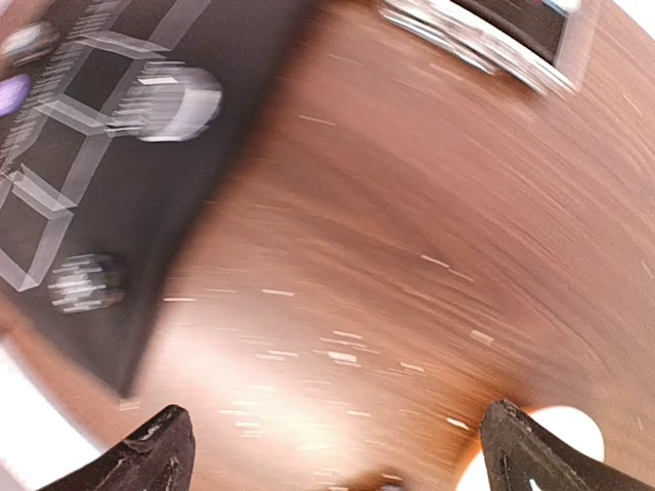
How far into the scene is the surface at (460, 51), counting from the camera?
~9.4 inches

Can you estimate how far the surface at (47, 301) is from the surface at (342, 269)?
~9.3 inches

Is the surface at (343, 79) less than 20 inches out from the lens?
yes

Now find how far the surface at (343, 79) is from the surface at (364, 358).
~8.0 inches

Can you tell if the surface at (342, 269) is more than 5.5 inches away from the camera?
yes

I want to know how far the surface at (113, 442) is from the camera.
~8.5 inches

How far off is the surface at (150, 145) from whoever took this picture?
~9.1 inches

